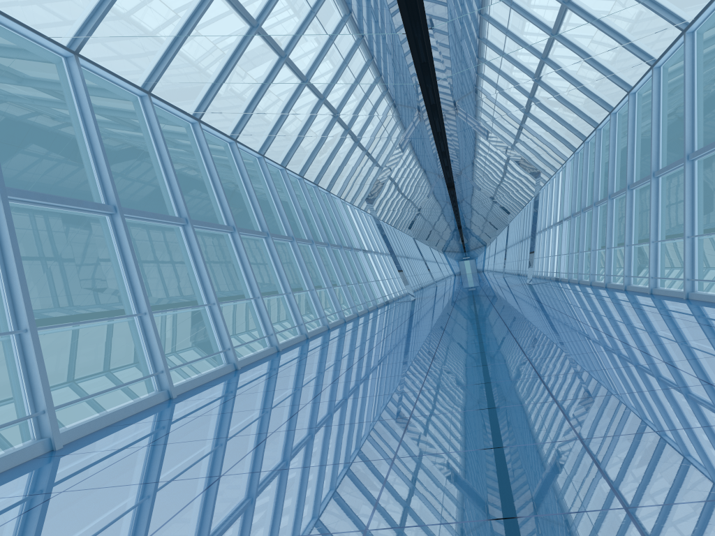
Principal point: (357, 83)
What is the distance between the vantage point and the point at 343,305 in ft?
94.5

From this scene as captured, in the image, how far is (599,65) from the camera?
1099 centimetres

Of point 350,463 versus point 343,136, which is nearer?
point 350,463

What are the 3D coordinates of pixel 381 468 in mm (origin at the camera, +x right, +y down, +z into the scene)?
(128, 2039, 3131)

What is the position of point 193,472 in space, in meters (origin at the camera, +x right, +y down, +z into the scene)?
(-0.99, 2.34, 3.57)

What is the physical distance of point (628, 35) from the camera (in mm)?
9815

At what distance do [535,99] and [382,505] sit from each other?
9.97 meters

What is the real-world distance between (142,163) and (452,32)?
35166 mm

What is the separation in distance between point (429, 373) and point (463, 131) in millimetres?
6925

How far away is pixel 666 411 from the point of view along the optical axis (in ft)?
11.3

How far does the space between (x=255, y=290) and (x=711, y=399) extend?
8466 mm

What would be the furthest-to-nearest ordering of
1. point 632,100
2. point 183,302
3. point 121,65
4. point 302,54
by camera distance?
1. point 183,302
2. point 632,100
3. point 121,65
4. point 302,54

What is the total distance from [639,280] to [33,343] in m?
24.3

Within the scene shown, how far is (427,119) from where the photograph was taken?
10741mm

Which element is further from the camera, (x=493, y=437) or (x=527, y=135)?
(x=527, y=135)

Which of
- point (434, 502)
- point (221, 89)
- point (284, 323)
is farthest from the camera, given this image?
point (284, 323)

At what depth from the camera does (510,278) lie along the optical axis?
35.1 m

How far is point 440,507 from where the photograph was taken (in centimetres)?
251

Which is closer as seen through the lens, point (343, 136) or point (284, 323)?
point (343, 136)

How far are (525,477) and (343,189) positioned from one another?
64.0 feet

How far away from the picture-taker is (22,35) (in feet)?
24.4

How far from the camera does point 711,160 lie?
2717 centimetres

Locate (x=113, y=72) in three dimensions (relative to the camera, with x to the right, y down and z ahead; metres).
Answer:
(-3.71, -0.18, 8.99)
